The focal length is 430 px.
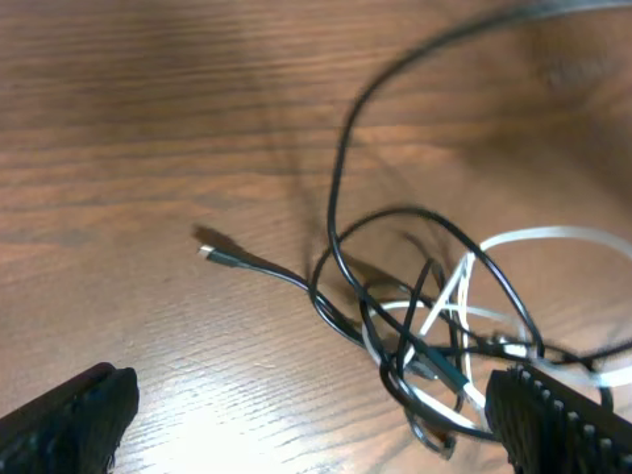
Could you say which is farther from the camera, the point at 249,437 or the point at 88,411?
the point at 249,437

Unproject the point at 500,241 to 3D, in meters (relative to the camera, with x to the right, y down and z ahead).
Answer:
(0.147, 0.004, 0.340)

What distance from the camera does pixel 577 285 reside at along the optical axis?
362 millimetres

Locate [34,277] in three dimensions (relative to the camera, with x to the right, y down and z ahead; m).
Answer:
(-0.158, 0.023, 0.238)

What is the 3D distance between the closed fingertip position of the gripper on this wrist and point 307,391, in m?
0.198

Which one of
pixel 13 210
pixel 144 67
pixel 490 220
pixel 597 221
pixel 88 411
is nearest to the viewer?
pixel 88 411

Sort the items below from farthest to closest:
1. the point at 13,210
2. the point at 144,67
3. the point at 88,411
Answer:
the point at 144,67, the point at 13,210, the point at 88,411

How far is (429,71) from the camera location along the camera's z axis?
1.090 feet

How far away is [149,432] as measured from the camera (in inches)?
9.84

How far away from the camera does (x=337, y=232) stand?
0.975ft

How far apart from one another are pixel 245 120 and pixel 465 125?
0.572ft

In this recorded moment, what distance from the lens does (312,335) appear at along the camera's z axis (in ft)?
0.937

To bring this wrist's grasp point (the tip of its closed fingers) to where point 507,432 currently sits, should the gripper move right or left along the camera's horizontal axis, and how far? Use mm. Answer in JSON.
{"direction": "right", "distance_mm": 44}

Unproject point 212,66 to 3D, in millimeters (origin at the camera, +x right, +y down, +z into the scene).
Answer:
(-68, -112, 279)

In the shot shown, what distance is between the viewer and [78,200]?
24.8 centimetres

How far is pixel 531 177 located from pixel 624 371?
19.3 cm

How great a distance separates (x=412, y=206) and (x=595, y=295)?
0.193 m

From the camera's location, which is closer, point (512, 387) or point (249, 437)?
point (512, 387)

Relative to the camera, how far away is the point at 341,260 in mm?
290

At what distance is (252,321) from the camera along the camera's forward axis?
27.4 centimetres

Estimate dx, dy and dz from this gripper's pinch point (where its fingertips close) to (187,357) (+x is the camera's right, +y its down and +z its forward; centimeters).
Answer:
(-7.7, 4.0, 16.5)

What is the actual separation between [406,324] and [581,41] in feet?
1.027

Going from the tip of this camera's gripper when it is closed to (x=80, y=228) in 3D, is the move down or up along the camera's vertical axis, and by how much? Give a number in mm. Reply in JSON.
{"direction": "up", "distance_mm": 39}

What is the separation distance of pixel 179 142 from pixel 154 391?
152 mm

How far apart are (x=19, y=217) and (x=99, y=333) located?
79mm

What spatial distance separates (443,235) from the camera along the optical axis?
324mm

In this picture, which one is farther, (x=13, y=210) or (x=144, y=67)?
(x=144, y=67)
